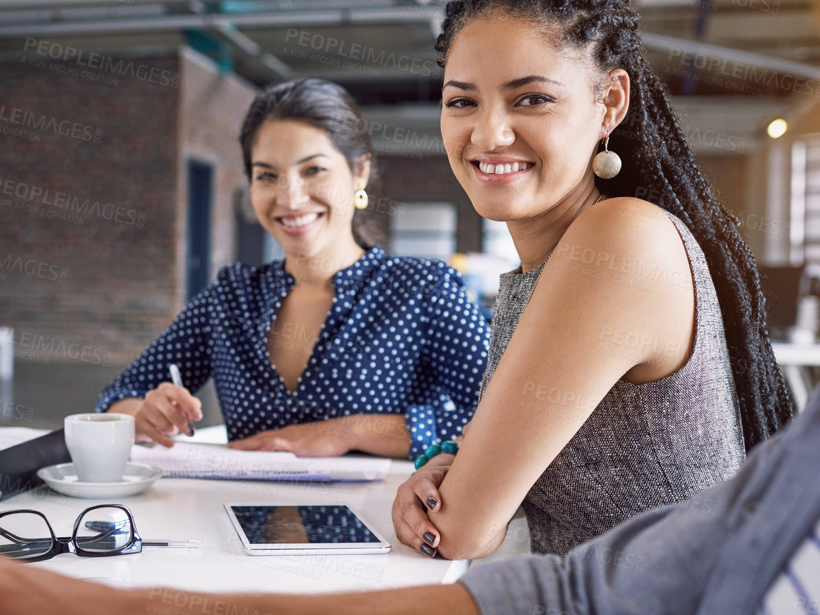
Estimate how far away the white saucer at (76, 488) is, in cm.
128.0
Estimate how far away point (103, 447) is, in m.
1.300
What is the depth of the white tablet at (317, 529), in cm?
108.6
